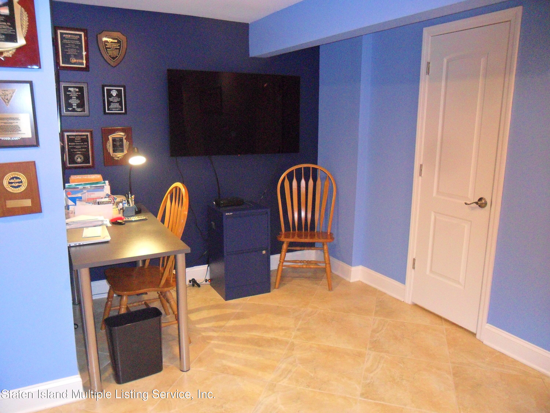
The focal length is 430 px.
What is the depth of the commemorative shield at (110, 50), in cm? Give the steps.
Endpoints: (112, 31), (112, 66)
Physical size ≈ 26.8 cm
Size in pixels = 66 − 31 = 35 px
Distance = focal length × physical size ÷ size in pixels = 430 × 26.8 ÷ 35 = 329.3 cm
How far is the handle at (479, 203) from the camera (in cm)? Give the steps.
Endpoints: (465, 202), (486, 206)
Physical size ≈ 14.6 cm
Size in pixels = √((486 − 465)² + (206 − 202)²) = 21 px
Distance = focal length × physical size ÷ size in pixels = 430 × 14.6 ÷ 21 = 299.0 cm
